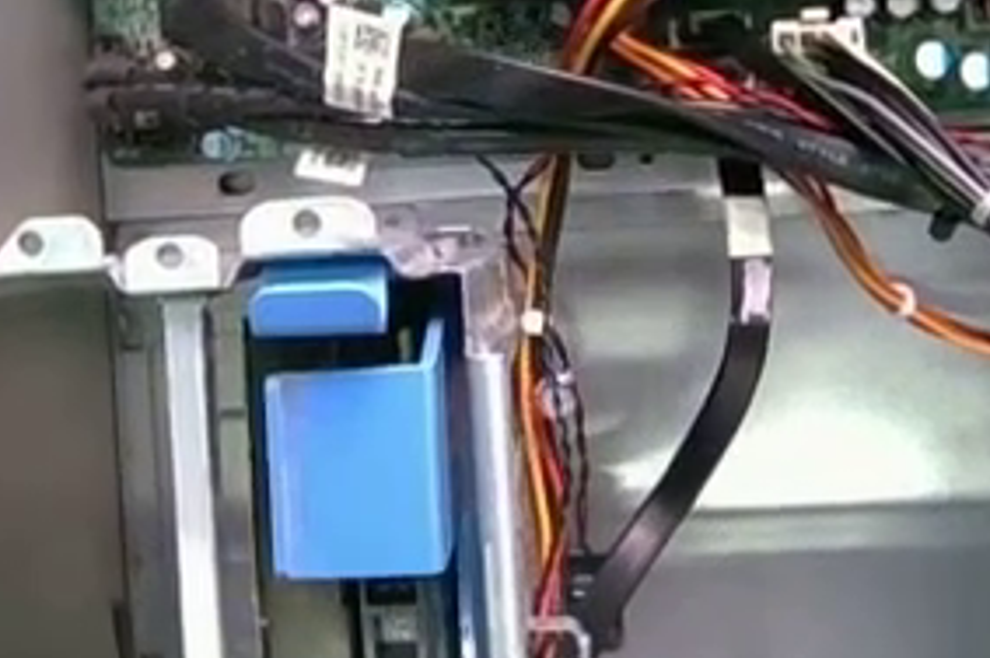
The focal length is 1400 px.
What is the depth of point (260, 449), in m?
0.177
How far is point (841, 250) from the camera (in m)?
0.288
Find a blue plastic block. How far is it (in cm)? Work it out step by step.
Position in the image: (355, 439)
Edge pixels: (353, 370), (365, 576)
Apparent size = √((365 − 353)² + (576 − 370)²) = 206 px
Physical size ≈ 2.6 cm
Distance from the camera = focal length × physical size / apparent size = 1400 × 2.6 / 206 = 17.7 cm
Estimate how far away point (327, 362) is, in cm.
17.6
